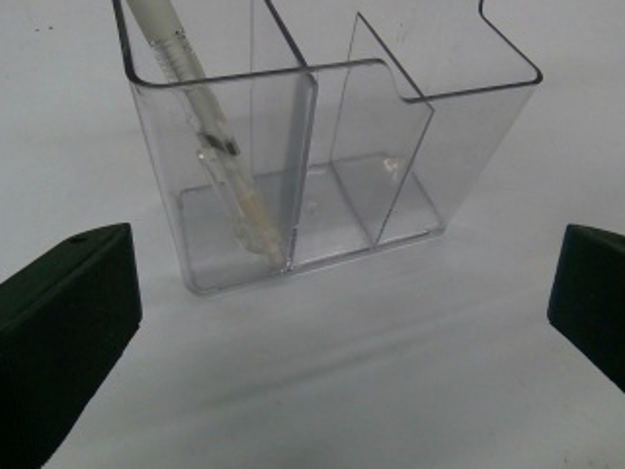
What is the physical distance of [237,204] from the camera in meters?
0.137

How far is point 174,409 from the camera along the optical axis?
15.1cm

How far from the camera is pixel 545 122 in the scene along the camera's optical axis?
26.6 centimetres

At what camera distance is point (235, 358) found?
163mm

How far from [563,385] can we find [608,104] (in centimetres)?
21.3

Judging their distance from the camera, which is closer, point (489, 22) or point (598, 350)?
point (598, 350)

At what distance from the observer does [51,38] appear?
26.0 cm

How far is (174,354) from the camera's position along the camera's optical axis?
0.161m

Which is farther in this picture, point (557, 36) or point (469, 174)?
point (557, 36)

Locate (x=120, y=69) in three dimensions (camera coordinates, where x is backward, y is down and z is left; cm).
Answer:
(-25.1, -9.8, 11.4)

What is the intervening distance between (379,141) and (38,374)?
0.107 metres

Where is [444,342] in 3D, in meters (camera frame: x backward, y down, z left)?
(-0.176, 0.045, -0.055)

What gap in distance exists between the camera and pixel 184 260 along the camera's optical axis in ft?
0.511

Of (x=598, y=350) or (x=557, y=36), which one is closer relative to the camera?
(x=598, y=350)

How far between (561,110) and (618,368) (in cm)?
24.7

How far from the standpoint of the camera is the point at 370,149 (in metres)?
0.136

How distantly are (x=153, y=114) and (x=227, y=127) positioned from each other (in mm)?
19

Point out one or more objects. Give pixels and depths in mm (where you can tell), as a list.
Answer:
- clear plastic holder (333, 165)
- white pen (206, 147): 112 mm
